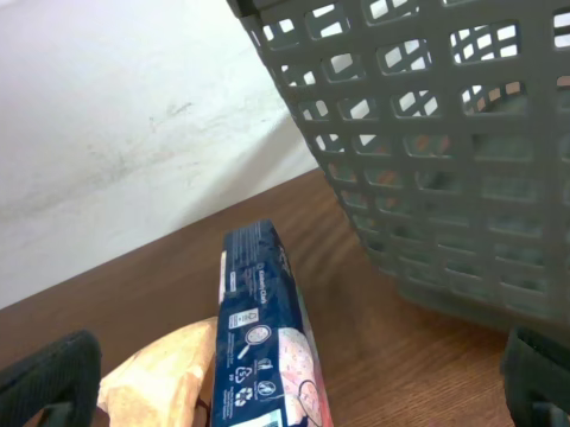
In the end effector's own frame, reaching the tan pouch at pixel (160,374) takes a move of 128 mm left, 185 mm down and 154 mm forward.
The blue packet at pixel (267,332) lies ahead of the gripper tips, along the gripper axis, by 128 mm.
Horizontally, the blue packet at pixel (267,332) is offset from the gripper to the left.
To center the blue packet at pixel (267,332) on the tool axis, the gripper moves 33 mm left and 114 mm down.
